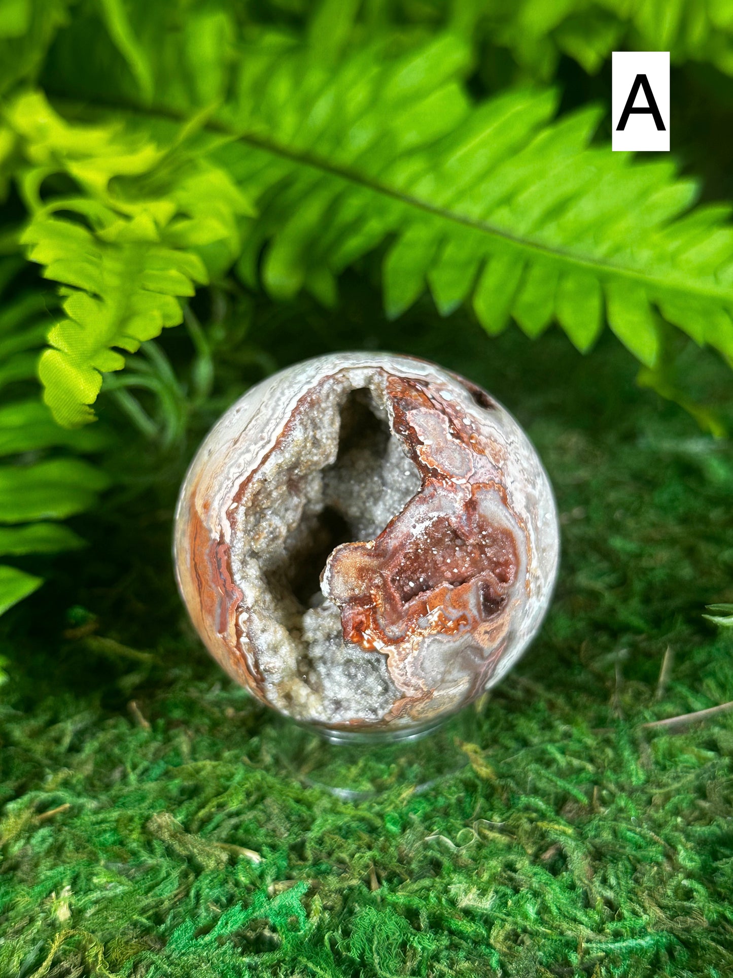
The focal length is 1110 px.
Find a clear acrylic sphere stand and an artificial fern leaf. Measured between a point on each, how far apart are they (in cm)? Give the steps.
Clear acrylic sphere stand: pixel (378, 757), depth: about 19.5 cm
Artificial fern leaf: pixel (116, 241), depth: about 18.8 cm
Offset in the image plane: about 10.0 cm
Depth offset = 19.5 - 18.8 = 0.7 cm
Distance = sqrt(offset in the image plane^2 + depth offset^2) = sqrt(10.0^2 + 0.7^2) = 10.0 cm
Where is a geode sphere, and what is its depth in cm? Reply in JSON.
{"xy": [365, 541], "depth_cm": 17.3}
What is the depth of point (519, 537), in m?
0.169
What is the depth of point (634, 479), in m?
0.247
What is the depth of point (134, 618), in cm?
21.8
